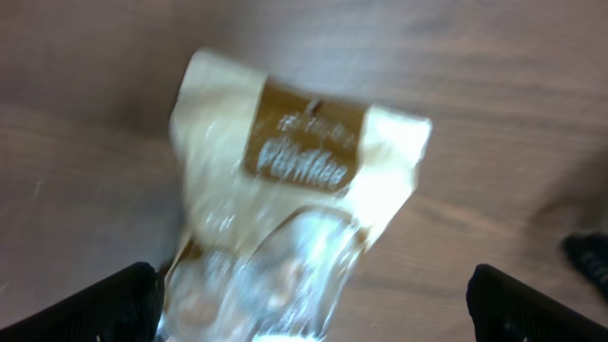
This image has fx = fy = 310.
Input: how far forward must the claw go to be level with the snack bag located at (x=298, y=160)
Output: 9.5 centimeters
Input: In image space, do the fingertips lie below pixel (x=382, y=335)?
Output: no
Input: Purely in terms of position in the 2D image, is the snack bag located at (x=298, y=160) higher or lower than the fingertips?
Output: higher
